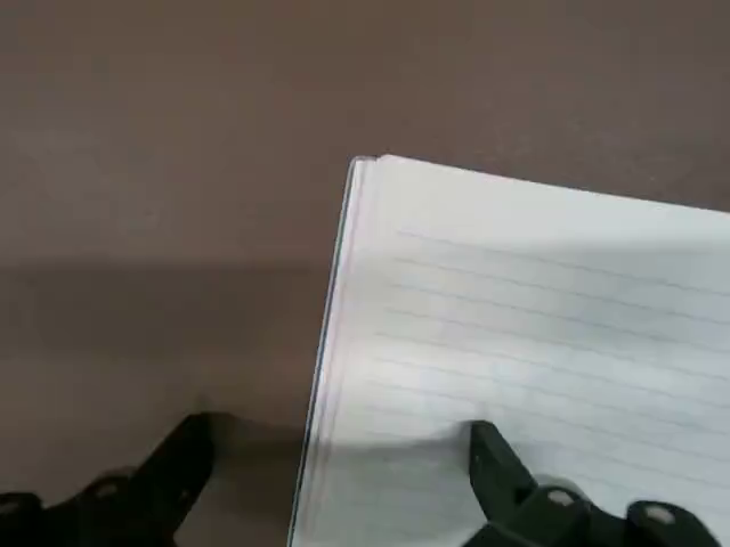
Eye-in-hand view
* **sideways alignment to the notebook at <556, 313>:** Right: 66 millimetres.
